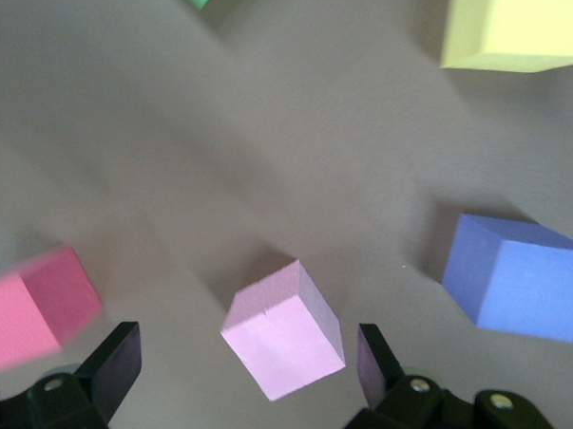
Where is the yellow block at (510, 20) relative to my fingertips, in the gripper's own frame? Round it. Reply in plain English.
It's 13cm to the right, 15cm up and 4cm forward.

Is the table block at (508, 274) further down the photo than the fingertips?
No.

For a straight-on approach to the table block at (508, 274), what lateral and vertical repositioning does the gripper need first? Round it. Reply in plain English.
Slide 15cm to the right and 2cm up.

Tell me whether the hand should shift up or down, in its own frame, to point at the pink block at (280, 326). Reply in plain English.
In the gripper's own frame, the vertical direction toward the pink block at (280, 326) is down.

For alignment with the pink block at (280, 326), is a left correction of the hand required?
no

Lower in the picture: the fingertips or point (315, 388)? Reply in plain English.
Point (315, 388) is lower in the picture.

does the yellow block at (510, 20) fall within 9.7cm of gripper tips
no

